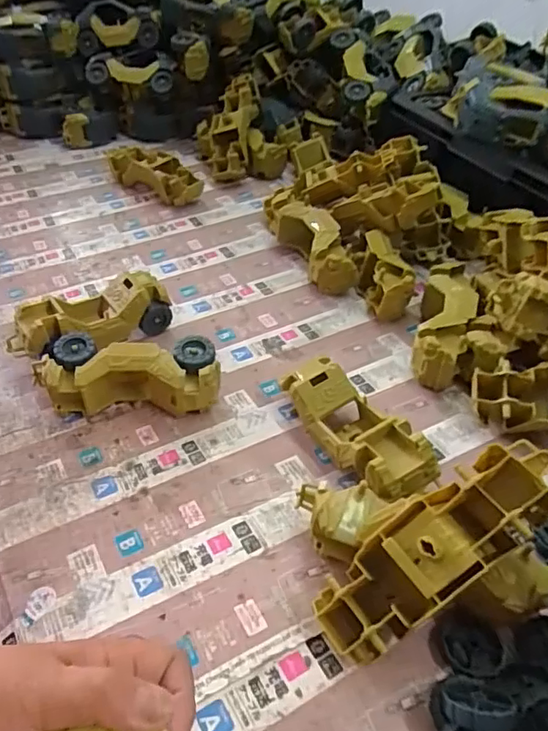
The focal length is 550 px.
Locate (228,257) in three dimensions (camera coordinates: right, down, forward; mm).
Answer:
(-68, -142, 739)

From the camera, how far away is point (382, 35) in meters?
1.085

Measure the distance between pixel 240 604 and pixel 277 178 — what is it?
72.2cm

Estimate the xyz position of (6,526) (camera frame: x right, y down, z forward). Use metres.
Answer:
(-0.220, 0.131, 0.413)

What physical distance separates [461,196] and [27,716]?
749 mm

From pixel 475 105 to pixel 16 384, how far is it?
2.021 feet

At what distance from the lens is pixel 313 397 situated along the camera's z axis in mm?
490

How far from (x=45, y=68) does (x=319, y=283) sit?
69.0cm

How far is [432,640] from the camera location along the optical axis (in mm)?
387

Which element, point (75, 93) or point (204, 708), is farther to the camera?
point (75, 93)

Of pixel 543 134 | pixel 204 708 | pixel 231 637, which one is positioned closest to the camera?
pixel 204 708

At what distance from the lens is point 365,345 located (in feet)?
2.019

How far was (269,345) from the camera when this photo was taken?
0.605m

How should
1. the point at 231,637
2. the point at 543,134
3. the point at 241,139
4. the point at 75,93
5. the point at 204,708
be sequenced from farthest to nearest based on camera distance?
the point at 75,93 > the point at 241,139 > the point at 543,134 > the point at 231,637 > the point at 204,708

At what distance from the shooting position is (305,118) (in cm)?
96.9

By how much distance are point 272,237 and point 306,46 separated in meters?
0.397

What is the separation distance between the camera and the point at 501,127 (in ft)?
2.266

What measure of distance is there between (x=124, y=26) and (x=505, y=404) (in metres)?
0.892

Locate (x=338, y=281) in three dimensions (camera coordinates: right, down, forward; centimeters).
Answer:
(6.8, -9.7, 66.8)

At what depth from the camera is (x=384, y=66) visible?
0.984 meters

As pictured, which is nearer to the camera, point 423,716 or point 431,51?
point 423,716

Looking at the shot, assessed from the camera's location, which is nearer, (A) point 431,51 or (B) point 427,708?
(B) point 427,708

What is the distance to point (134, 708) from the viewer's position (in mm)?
230
